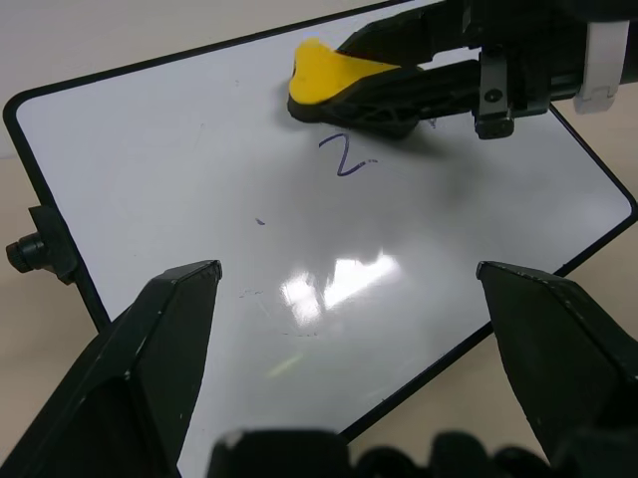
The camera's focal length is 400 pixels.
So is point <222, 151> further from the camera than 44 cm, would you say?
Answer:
Nope.
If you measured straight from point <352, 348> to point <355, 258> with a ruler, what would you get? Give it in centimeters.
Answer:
Around 4.0 cm, point to point.
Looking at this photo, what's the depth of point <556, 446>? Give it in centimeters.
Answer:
Its depth is about 7.3 cm.
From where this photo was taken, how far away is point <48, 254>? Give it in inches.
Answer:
Point <48, 254> sits about 5.8 in away.
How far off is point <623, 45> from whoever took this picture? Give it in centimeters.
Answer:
Depth: 12.9 cm.
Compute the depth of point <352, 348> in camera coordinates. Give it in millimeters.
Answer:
It's 162 mm away.
